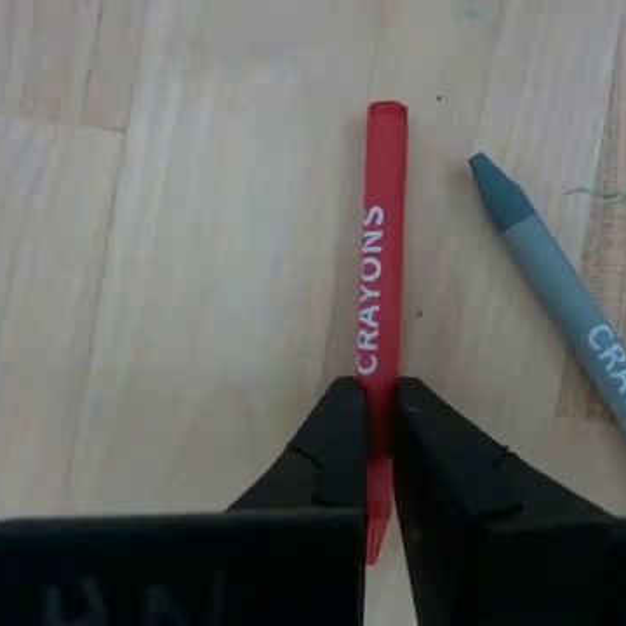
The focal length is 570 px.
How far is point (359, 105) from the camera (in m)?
0.110
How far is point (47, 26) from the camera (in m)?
0.111
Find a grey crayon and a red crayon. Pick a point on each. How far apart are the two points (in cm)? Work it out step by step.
Grey crayon: at (543, 263), depth ≈ 10.3 cm
Red crayon: at (385, 166), depth ≈ 10.4 cm
Offset in the image plane ≈ 3.4 cm
Depth offset = 10.4 - 10.3 = 0.1 cm
Distance = sqrt(offset in the image plane^2 + depth offset^2) = sqrt(3.4^2 + 0.1^2) = 3.4 cm
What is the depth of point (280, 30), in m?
0.110
